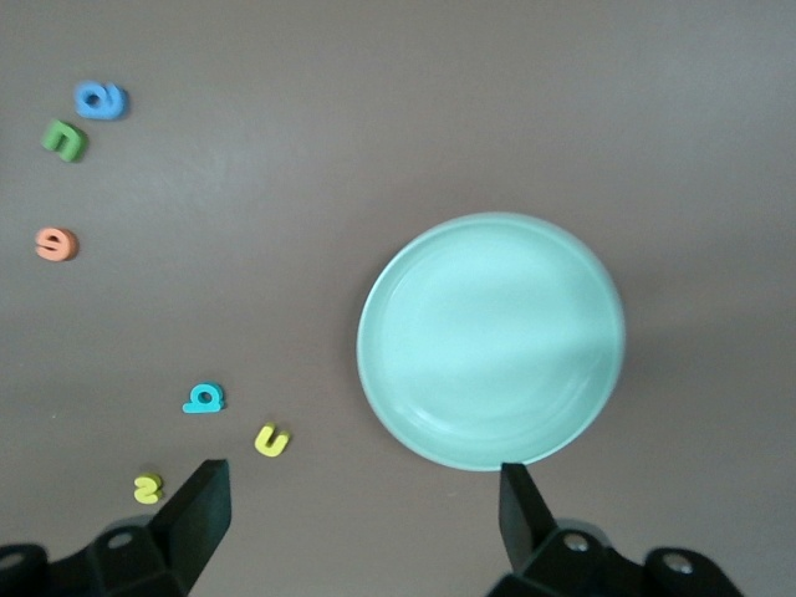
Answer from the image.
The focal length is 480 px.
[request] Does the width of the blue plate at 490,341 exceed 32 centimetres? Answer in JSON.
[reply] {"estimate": false}
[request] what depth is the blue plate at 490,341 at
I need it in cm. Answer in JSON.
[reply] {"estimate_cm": 38.3}
